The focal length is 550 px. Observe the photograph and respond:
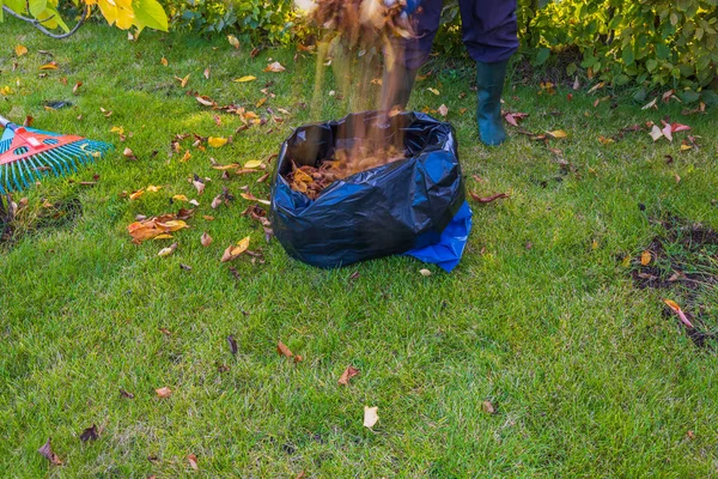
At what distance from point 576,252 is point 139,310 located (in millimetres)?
1724

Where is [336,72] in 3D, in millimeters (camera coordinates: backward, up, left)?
(-3926, 1202, 159)

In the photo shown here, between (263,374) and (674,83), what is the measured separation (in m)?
3.06

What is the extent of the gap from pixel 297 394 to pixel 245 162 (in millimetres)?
1566

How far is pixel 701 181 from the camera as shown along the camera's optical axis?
2.59m

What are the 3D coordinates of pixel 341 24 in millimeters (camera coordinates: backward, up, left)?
(-2199, 866, 70)

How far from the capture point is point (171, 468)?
153cm

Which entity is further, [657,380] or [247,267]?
[247,267]

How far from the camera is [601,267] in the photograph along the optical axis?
2129 millimetres

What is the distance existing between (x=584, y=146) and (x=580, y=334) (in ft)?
4.85

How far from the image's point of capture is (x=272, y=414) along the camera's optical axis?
167 centimetres

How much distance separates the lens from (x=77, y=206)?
2.59 metres

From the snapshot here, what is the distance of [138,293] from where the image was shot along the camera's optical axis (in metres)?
2.08

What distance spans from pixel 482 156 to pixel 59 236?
2.11m

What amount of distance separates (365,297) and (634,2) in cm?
248

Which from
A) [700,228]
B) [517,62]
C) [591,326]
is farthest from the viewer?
[517,62]

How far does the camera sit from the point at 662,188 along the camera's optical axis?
8.40 ft

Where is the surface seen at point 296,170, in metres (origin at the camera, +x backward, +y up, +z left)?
(-2.42, 0.31, 0.28)

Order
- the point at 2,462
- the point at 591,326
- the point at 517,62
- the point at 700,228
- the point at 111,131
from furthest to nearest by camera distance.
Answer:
the point at 517,62
the point at 111,131
the point at 700,228
the point at 591,326
the point at 2,462

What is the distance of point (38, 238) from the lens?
2367 millimetres

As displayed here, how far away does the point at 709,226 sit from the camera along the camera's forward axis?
7.59ft
